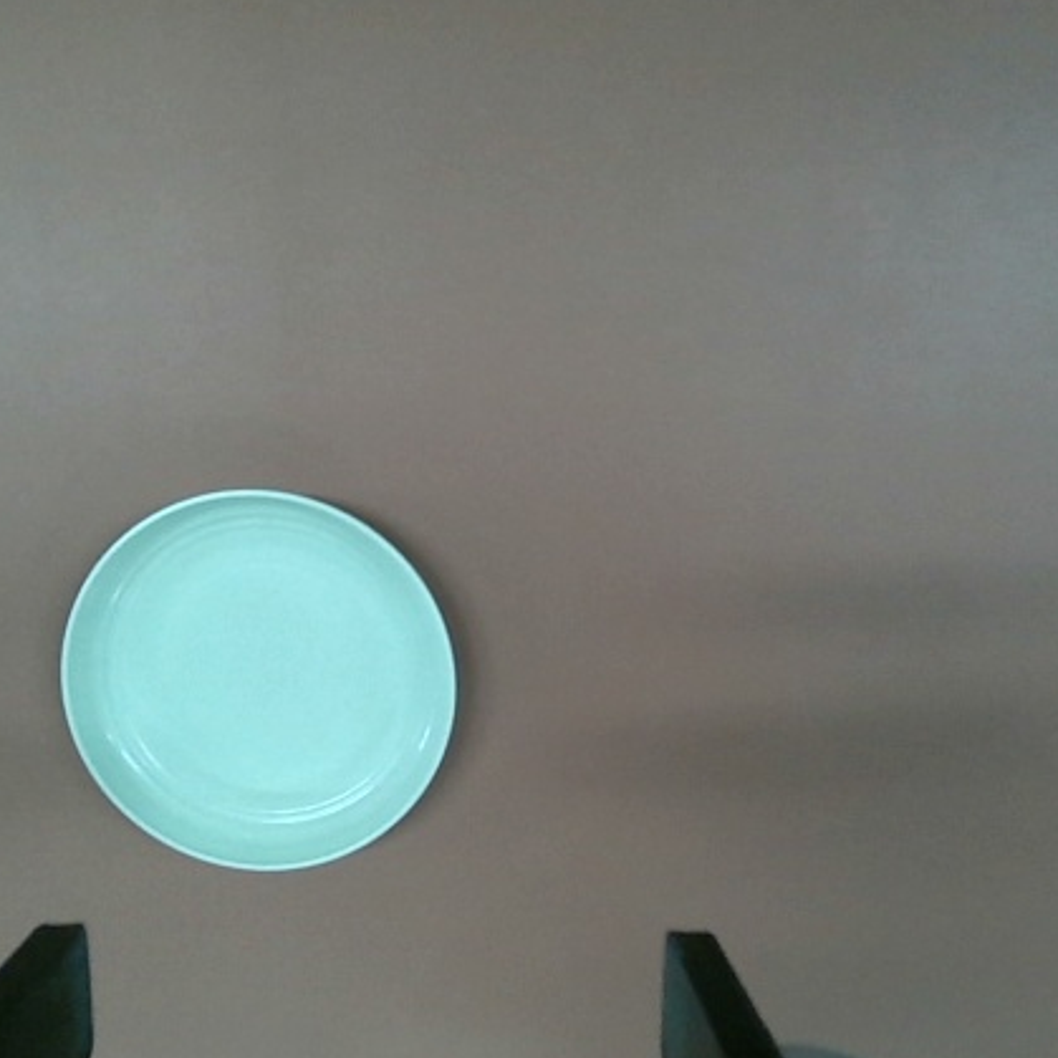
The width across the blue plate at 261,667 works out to 197 millimetres.
